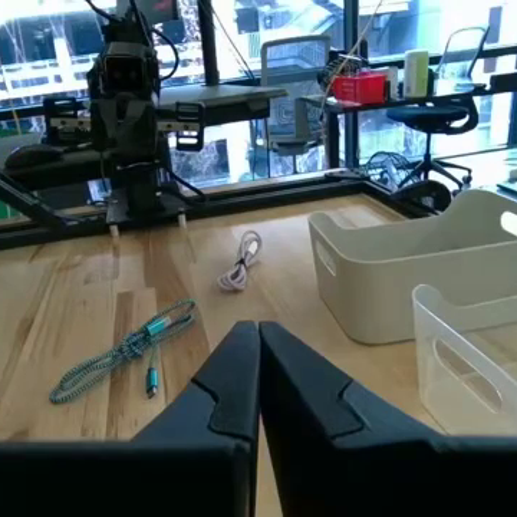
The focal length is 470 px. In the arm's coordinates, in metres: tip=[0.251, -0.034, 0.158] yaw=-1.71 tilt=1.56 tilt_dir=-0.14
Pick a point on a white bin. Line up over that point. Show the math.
White bin: pixel (389, 264)
Where the gripper would land: below the image
Error right in the image ≈ 0.108 m
Error up in the image ≈ 0.230 m
Image right, in the arm's axes = (cos(yaw), sin(yaw)) = (cos(-1.71), sin(-1.71)) = (-0.139, -0.990)
Image up, in the arm's axes = (-sin(yaw), cos(yaw)) = (0.990, -0.139)
Move = error right × image right + error up × image up = 0.108 × (-0.139, -0.990) + 0.230 × (0.990, -0.139) = (0.213, -0.139) m
New position = tip + move = (0.251, -0.034) + (0.213, -0.139) = (0.464, -0.173) m
Distance to move = √(0.213² + (-0.139)²) = 0.254 m
Already lined up (within 0.02 m)? 0.254 ≥ 0.02, so no
